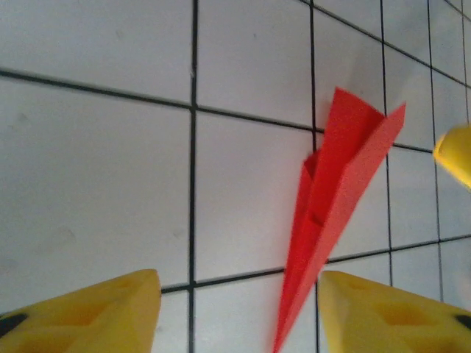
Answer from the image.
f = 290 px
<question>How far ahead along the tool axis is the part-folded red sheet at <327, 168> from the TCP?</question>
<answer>4.8 inches</answer>
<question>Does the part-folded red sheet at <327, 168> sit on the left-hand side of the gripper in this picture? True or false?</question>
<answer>false</answer>
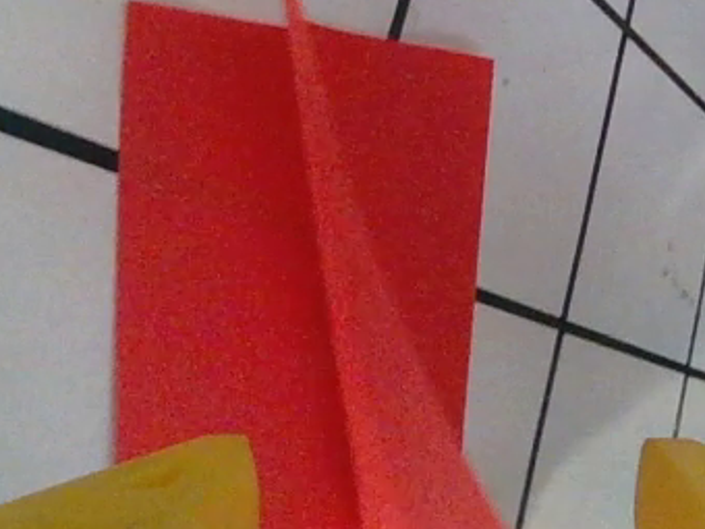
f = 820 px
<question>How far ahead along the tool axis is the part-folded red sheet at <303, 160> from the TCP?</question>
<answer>3.4 inches</answer>
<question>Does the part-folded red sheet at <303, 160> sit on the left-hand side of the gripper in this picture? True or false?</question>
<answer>true</answer>
